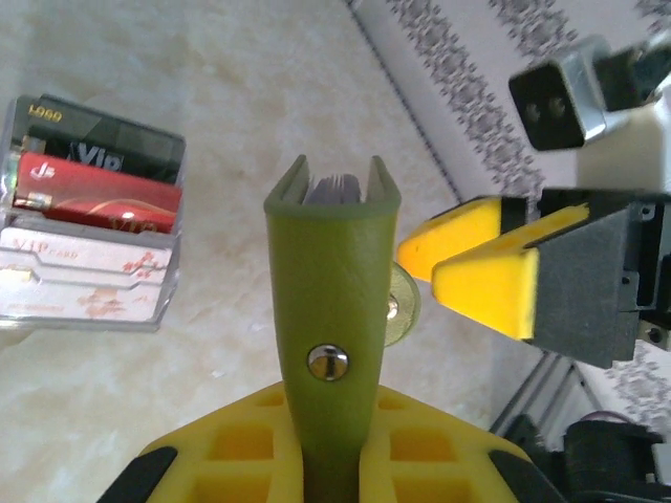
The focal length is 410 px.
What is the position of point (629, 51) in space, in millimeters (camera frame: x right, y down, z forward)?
(116, -78, 157)

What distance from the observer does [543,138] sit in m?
0.197

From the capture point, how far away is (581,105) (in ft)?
0.550

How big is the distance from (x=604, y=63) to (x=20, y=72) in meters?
0.378

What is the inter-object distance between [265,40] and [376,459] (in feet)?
1.841

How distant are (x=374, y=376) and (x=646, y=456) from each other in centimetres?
41.2

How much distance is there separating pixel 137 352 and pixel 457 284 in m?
0.224

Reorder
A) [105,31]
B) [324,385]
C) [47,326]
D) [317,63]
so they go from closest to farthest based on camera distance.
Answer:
[324,385] < [47,326] < [105,31] < [317,63]

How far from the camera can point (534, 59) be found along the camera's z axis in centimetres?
61.5

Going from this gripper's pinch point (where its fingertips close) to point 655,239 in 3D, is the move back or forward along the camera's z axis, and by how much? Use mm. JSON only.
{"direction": "forward", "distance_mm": 53}

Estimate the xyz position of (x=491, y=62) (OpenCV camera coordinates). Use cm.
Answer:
(26.1, -31.0, 65.8)

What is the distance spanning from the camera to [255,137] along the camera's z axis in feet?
1.434

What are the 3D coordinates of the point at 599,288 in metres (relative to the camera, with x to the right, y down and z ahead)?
(0.094, 0.012, 0.142)

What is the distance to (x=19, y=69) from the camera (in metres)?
0.309

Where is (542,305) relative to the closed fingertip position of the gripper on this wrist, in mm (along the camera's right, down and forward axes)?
(73, -17, 48)

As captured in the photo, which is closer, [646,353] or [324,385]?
[324,385]

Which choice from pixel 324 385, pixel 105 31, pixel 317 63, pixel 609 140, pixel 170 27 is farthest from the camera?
pixel 317 63

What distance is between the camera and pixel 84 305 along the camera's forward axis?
255 millimetres

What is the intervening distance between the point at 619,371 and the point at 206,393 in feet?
2.105

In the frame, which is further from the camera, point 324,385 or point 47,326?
point 47,326

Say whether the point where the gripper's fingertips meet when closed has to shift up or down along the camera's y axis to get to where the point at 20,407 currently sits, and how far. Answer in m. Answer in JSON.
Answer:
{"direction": "down", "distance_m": 0.051}

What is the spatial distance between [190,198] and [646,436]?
1.465 feet

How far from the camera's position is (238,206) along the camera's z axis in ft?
1.262

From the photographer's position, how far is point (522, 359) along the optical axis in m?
0.584

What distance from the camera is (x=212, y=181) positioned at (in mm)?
378

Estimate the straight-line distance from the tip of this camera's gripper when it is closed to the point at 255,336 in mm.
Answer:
254

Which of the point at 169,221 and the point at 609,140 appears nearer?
the point at 609,140
